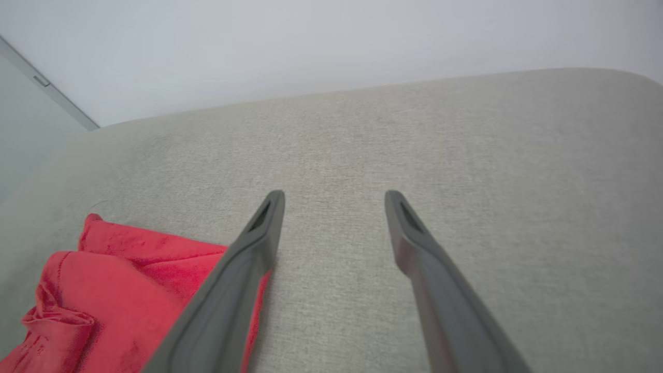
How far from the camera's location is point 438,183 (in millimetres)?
237

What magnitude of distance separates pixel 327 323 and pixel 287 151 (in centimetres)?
20.0

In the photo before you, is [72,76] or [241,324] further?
[72,76]

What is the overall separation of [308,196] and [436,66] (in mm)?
403

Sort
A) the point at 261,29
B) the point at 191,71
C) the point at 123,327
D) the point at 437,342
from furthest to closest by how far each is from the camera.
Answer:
the point at 191,71 > the point at 261,29 > the point at 123,327 > the point at 437,342

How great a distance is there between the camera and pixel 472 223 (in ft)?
0.676

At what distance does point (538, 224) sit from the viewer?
0.638 ft

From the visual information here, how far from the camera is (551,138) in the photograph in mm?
245

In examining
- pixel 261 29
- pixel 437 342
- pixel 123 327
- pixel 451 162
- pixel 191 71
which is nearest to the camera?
pixel 437 342

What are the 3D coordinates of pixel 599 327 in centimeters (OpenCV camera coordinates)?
(16.8, 9.1, 14.8)

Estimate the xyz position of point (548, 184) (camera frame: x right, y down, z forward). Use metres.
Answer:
(0.188, 0.001, 0.214)

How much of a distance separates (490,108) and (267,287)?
307 millimetres

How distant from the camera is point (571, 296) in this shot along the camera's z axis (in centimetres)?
16.1

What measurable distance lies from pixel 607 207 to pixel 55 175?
30.40 inches

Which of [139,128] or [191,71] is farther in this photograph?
[191,71]

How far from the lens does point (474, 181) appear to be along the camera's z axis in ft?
0.756

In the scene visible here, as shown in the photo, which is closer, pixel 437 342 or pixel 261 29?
pixel 437 342

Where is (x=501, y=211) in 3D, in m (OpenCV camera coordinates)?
(0.141, 0.023, 0.207)

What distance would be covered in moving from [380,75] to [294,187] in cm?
36.5

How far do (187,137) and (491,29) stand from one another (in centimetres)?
54.2

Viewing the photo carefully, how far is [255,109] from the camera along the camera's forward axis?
429mm

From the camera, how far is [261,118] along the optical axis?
0.396 metres

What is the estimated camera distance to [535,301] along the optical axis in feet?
0.540
